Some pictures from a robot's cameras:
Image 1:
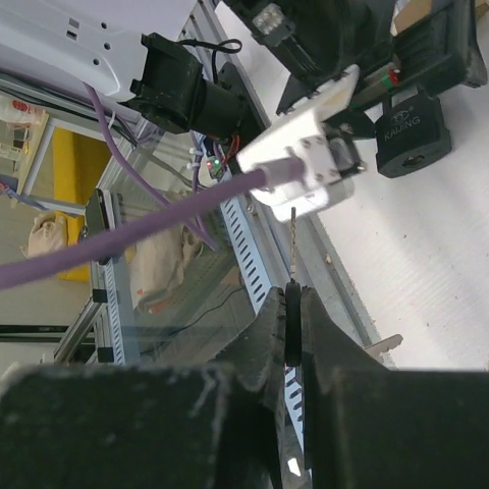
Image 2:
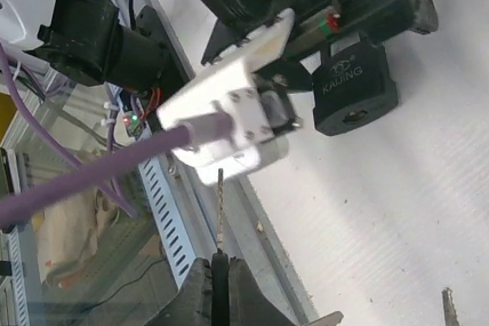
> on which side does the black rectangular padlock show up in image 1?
right
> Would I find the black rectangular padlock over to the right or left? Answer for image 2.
right
